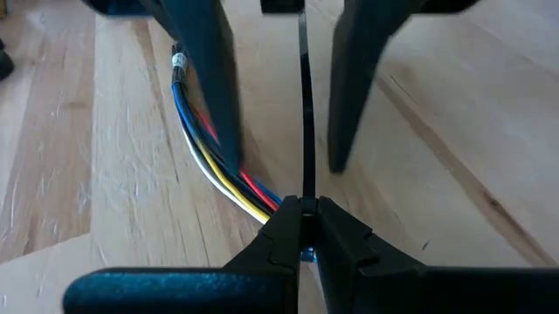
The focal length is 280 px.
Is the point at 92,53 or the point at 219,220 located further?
the point at 92,53

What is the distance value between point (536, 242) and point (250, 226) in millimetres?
116

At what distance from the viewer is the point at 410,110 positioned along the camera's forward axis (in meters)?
0.157

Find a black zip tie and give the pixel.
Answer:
(305, 104)

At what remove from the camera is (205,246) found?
12.1 centimetres

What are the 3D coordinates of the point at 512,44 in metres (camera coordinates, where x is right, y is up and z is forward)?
(0.151, 0.075, 0.183)

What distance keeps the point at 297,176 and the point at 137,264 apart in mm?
80

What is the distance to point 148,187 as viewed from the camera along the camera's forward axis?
14.1 cm

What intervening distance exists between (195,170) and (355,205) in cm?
8.1

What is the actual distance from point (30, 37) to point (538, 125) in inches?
14.57

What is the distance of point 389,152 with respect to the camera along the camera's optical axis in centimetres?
14.2

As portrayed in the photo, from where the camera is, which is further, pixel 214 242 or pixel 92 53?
pixel 92 53

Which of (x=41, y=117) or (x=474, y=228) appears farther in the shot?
(x=41, y=117)

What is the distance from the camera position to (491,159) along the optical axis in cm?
13.5

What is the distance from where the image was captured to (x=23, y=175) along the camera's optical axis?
153mm

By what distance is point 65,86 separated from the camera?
0.643 feet

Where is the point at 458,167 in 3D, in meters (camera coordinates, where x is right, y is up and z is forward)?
(0.084, -0.004, 0.133)

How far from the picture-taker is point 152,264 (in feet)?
0.389
